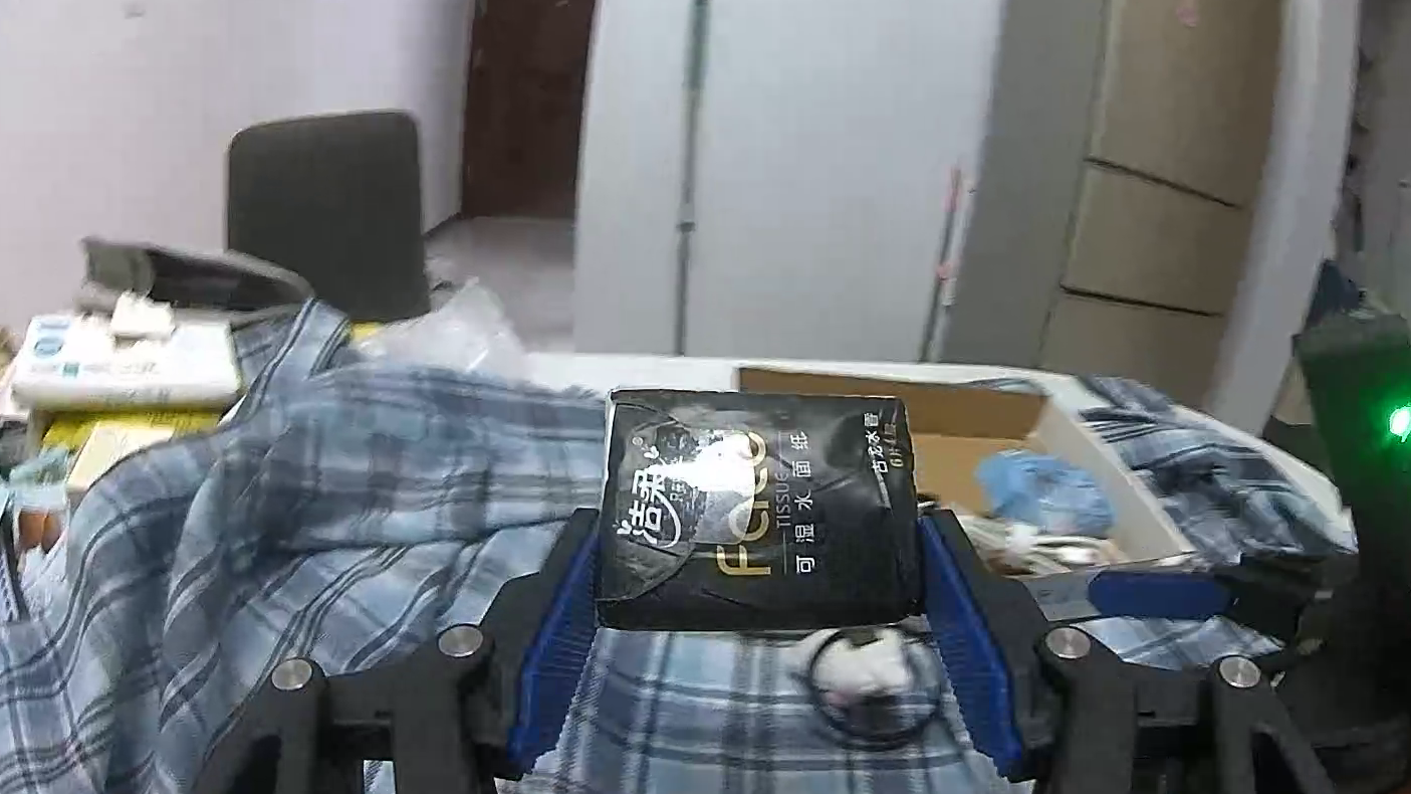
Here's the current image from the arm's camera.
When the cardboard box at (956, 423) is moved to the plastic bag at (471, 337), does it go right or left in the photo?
left
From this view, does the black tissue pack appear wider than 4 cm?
Yes
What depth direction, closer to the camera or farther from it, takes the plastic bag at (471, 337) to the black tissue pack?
closer
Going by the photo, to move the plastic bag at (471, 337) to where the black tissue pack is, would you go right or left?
right
